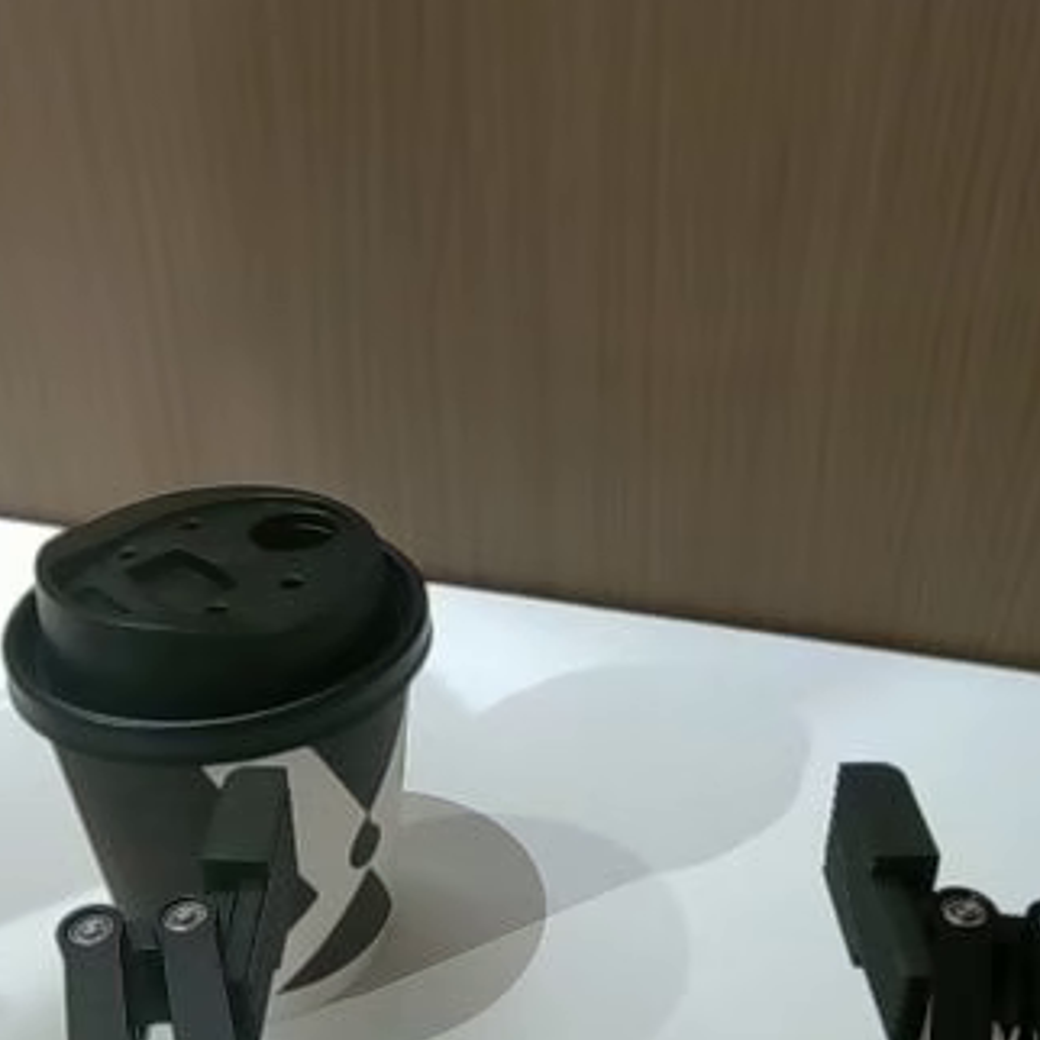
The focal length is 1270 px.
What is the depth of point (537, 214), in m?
0.395
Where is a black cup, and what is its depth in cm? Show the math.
Position in the image: (211, 631)
Edge pixels: (17, 709), (397, 765)
Size in the image = √((397 − 17)² + (765 − 709)²) = 384 px
True size ≈ 7.9 cm
Distance from the camera = focal length × true size ÷ size in the image = 1270 × 7.9 ÷ 384 = 26.1 cm
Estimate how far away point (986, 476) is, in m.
0.389
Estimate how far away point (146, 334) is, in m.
0.460
